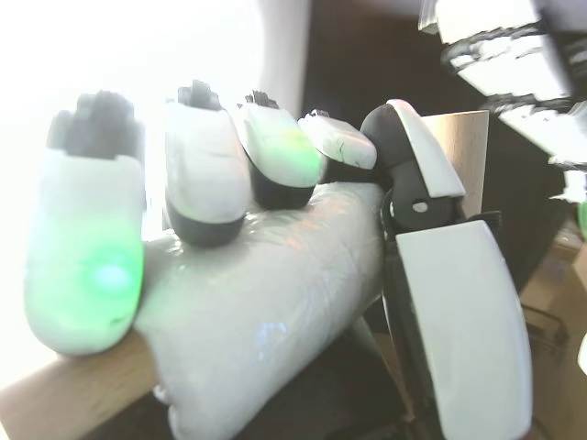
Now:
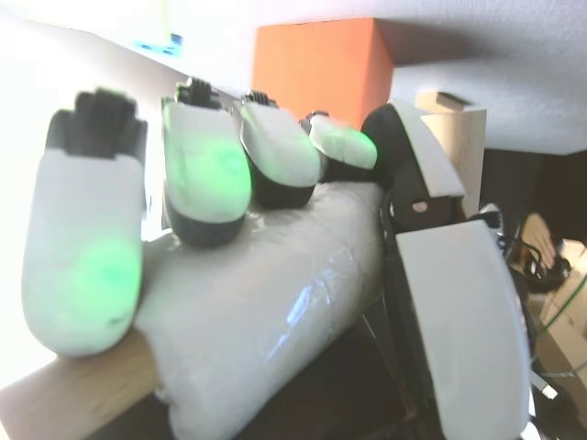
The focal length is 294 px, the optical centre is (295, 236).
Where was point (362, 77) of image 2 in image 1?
out of view
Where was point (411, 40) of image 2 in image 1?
out of view
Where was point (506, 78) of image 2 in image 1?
out of view
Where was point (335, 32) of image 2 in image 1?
out of view
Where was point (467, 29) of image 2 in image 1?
out of view
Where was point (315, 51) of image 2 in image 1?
out of view
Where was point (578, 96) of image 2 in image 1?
out of view
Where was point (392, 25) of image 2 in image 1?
out of view
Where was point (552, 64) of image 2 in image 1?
out of view
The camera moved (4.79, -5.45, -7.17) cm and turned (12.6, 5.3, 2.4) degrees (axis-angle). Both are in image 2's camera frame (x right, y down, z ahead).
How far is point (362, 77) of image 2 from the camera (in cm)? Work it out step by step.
Match in image 1: out of view, so can't triangulate
Depth by eye ~ 19.9 cm
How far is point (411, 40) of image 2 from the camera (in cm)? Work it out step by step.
Match in image 1: out of view, so can't triangulate
Depth by eye ~ 21.5 cm
